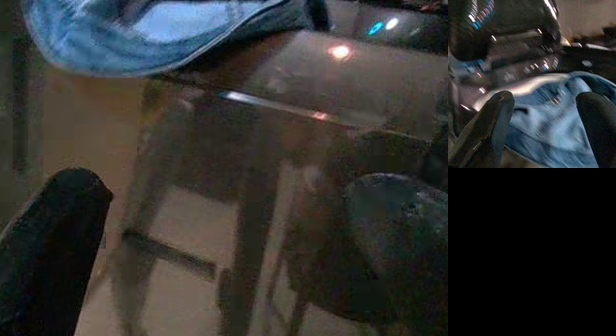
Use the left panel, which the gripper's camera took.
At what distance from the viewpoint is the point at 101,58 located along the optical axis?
242mm

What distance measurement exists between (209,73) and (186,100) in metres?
0.026

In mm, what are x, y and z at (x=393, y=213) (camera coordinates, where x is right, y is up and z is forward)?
(34, -9, 83)

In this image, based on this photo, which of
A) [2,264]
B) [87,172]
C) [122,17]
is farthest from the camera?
[122,17]

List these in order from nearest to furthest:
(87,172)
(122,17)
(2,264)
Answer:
(2,264)
(87,172)
(122,17)

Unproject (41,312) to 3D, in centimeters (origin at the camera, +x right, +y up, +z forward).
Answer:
(-3.0, -2.3, 6.2)

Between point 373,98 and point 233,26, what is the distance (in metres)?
0.098

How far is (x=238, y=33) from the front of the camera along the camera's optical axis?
0.231 meters

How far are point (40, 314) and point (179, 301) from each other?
314mm

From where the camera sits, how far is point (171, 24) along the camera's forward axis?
230 mm

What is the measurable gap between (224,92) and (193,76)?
0.076 feet

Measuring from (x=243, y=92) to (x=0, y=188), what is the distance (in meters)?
0.272

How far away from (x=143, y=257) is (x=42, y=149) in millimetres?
131

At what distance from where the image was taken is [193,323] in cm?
36.5

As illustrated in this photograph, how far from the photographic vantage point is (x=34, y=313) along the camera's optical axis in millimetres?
60

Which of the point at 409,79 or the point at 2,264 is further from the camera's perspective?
the point at 409,79

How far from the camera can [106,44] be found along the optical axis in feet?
0.783

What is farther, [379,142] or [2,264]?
[379,142]

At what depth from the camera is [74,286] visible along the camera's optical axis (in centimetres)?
7.8

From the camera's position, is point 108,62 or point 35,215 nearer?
point 35,215

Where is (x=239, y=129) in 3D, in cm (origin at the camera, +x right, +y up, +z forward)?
(1.0, 2.7, 27.6)

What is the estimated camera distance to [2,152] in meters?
0.357

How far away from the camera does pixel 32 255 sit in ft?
0.201
